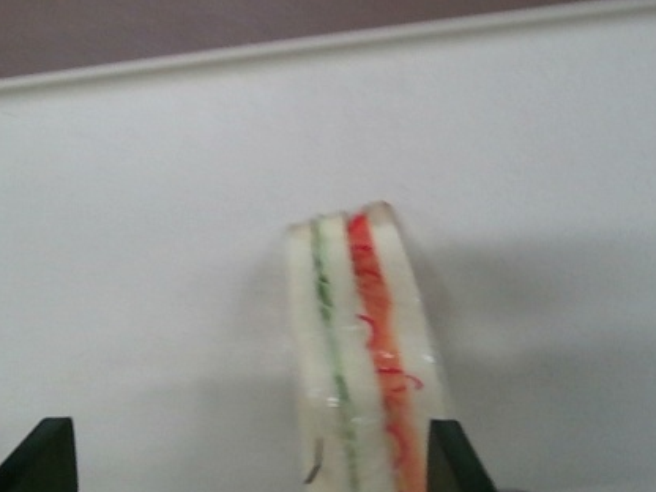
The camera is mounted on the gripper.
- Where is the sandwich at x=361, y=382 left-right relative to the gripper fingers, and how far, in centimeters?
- About 3.5 centimeters right.
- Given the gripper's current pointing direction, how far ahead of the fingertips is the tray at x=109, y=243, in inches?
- The tray at x=109, y=243: 5.0 inches.
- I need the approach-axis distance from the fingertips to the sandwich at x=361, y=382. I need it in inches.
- 2.6 inches from the fingertips.
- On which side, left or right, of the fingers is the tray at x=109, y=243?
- Confirmed: left.
